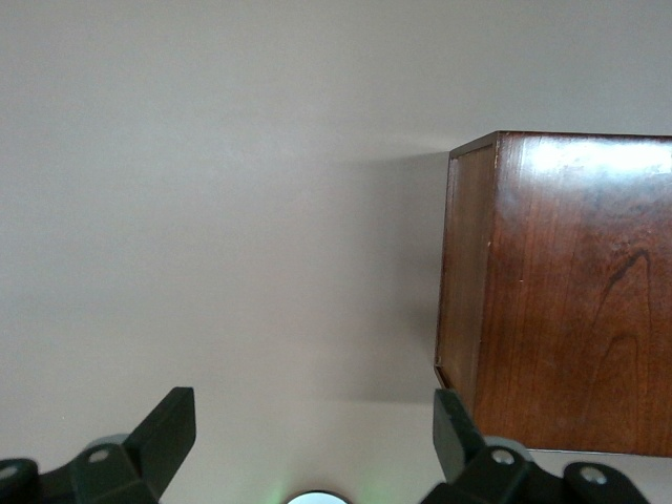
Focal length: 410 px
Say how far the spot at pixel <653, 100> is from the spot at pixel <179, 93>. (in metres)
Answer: They're about 0.701 metres apart.
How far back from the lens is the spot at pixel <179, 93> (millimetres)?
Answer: Close to 612 millimetres.
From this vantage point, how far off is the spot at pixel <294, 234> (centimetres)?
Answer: About 63.8 centimetres from the camera.
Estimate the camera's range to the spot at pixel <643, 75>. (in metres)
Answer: Its depth is about 0.584 metres.
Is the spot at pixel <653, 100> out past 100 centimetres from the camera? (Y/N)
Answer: N
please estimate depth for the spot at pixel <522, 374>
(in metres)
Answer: Somewhere near 0.437 metres.
